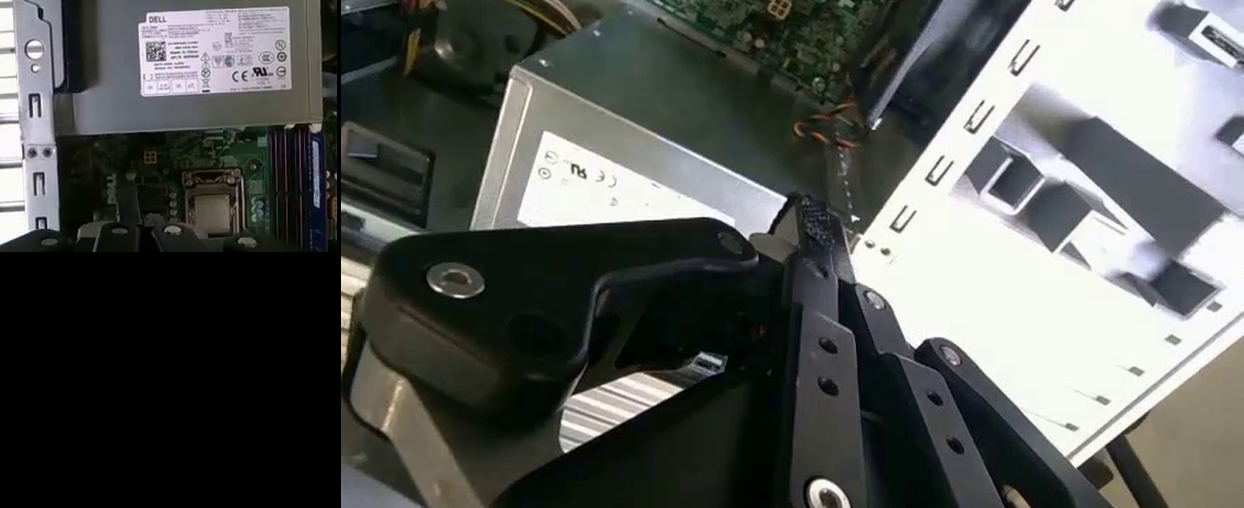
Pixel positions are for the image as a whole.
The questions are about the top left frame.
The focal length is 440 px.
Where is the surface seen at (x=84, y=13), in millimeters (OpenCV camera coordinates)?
(-42, -56, 212)

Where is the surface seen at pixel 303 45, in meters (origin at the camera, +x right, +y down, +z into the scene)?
(0.069, -0.042, 0.233)

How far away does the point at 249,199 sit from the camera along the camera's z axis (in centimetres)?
39.3

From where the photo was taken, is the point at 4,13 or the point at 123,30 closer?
the point at 123,30

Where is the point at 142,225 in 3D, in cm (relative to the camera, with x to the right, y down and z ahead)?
(-0.8, 3.0, 13.4)

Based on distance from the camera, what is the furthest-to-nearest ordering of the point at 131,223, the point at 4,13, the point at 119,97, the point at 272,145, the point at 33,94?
the point at 272,145
the point at 4,13
the point at 119,97
the point at 33,94
the point at 131,223

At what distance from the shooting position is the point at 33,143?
0.203m

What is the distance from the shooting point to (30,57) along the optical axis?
198mm

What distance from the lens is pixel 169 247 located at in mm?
116

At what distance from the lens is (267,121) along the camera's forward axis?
9.29 inches

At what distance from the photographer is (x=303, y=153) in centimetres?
38.4

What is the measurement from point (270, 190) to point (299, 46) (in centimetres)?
18.8

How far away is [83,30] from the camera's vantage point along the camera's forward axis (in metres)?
0.213

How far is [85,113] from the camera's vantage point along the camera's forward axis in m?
0.220

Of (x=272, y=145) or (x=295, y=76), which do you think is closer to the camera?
(x=295, y=76)

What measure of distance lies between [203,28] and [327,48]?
0.204 m

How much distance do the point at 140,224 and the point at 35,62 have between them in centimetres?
10.3

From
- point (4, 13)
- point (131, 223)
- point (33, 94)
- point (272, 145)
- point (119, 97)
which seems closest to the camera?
point (131, 223)

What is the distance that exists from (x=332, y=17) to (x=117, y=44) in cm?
24.4

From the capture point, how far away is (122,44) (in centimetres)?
21.8

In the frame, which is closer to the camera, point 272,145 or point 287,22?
point 287,22

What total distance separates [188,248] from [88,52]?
0.129 meters

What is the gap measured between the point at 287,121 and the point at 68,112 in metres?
0.113
